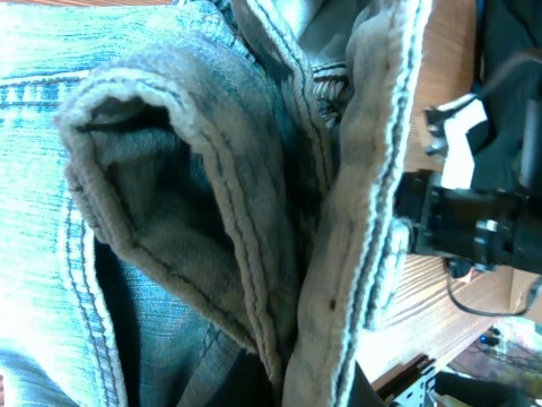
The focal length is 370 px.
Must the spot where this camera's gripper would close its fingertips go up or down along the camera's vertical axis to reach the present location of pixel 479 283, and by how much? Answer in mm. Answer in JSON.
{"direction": "down", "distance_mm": 119}

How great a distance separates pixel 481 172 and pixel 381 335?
0.280 metres

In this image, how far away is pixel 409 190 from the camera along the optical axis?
0.938ft

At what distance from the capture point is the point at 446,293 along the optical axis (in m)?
0.591

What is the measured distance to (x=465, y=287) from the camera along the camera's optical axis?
634 mm

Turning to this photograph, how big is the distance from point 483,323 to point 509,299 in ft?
0.467

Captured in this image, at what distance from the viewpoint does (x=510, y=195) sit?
249 mm

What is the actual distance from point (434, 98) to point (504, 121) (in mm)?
124

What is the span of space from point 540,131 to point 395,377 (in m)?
0.434

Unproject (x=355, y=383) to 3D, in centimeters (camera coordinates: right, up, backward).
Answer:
(1.4, -3.0, -6.0)

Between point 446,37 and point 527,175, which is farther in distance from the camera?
point 446,37

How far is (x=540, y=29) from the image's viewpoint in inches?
19.88

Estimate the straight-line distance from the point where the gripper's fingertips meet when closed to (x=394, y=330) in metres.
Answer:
0.466

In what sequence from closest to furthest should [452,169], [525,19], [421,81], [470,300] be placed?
1. [452,169]
2. [421,81]
3. [525,19]
4. [470,300]

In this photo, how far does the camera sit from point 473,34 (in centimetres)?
52.3

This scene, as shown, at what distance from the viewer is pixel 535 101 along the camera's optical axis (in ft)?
0.702

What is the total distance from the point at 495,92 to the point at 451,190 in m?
0.337

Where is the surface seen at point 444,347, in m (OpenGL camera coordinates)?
(0.303, -0.251, -0.614)

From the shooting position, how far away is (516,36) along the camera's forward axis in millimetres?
502

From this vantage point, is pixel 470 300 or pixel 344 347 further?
pixel 470 300

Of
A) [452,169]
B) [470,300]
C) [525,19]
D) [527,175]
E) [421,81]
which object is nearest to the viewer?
[527,175]

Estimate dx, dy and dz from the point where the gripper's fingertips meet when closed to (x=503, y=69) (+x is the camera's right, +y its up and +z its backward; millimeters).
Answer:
(333, 230, -414)

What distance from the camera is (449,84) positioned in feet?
1.640

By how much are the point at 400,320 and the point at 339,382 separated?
0.501 m

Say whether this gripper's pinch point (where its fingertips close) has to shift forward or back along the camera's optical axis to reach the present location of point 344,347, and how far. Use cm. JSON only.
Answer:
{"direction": "back", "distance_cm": 3.3}

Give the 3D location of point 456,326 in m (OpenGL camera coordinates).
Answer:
(0.336, -0.222, -0.636)

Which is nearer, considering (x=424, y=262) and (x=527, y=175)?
(x=527, y=175)
